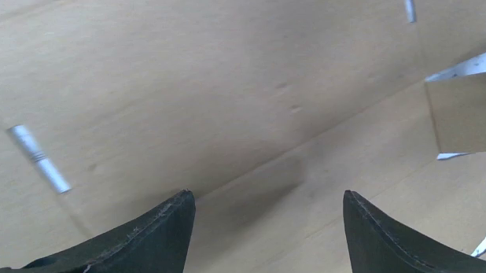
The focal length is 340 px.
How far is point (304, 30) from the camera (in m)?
0.15
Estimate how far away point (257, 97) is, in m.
0.15
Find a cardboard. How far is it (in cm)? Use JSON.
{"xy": [469, 99], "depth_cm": 18.4}
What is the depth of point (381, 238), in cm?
9.3
